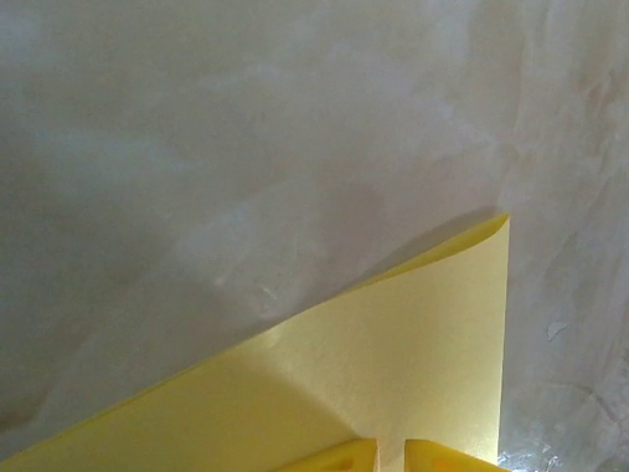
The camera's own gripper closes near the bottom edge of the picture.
Quick one: fingertip distance to the paper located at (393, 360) (m)? Format: JSON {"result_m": 0.020}
